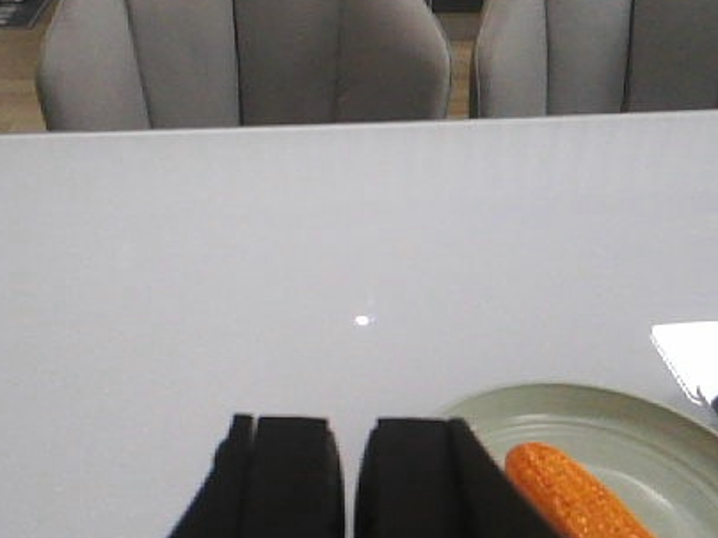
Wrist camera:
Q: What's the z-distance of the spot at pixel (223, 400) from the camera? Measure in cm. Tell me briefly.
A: Relative to the camera, the spot at pixel (223, 400) sits at a depth of 52.6cm.
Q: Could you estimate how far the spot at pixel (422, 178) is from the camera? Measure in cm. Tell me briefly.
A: The estimated depth of the spot at pixel (422, 178) from the camera is 78.1cm.
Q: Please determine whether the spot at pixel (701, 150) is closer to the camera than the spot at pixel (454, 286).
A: No
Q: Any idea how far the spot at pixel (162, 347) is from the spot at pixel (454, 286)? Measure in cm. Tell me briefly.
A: The spot at pixel (162, 347) and the spot at pixel (454, 286) sit about 21.2cm from each other.
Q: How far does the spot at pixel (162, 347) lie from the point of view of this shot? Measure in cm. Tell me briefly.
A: Relative to the camera, the spot at pixel (162, 347) sits at a depth of 56.9cm.
